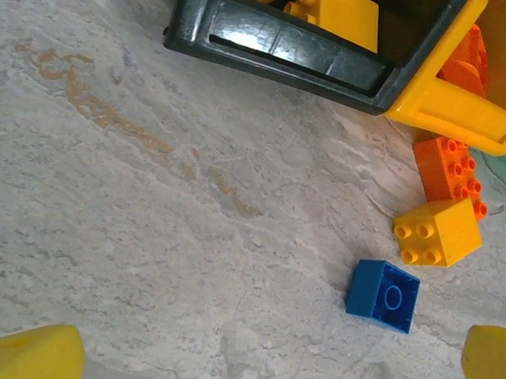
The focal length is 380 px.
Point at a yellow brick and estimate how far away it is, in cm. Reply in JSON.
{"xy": [437, 233], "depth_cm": 21.8}
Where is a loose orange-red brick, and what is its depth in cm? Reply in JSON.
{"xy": [450, 169], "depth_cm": 24.6}
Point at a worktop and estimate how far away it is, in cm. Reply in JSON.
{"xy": [145, 213], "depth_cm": 16.5}
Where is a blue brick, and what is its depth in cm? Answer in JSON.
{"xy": [382, 294], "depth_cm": 20.5}
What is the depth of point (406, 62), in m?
0.19
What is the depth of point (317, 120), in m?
0.22
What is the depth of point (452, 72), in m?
0.24
